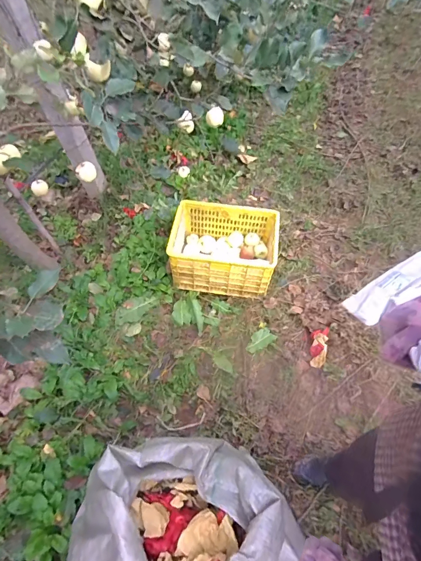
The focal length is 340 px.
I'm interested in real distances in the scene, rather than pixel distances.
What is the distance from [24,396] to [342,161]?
2081 millimetres

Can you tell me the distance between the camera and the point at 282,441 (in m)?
1.273

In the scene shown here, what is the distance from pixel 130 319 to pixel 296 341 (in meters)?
0.738

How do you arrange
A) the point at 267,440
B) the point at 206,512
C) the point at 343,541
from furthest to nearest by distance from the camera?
the point at 267,440, the point at 343,541, the point at 206,512

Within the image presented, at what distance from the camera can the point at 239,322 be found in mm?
1567

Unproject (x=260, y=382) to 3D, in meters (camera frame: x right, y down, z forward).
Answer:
(0.206, 0.424, 1.423)

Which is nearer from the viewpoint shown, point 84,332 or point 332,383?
point 332,383

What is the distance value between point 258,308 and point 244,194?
77.2cm

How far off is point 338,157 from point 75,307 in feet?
5.783

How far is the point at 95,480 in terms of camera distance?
2.913 feet

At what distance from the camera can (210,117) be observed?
1784 mm

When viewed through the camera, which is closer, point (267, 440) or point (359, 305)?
point (359, 305)

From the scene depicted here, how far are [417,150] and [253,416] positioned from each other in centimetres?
180.7

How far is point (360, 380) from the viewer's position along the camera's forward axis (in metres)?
1.336

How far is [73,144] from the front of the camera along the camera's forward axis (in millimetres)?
1799

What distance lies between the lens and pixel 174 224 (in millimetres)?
1605

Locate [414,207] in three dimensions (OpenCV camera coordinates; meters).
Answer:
(1.068, -0.381, 1.791)

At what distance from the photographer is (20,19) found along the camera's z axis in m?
1.364

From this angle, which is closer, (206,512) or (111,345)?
(206,512)

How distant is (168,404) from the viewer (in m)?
1.380

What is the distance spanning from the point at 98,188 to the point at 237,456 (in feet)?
5.595

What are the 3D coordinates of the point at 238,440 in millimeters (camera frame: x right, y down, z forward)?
(106, 604, 1287)

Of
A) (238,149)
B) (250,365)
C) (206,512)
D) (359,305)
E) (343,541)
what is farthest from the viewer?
(238,149)
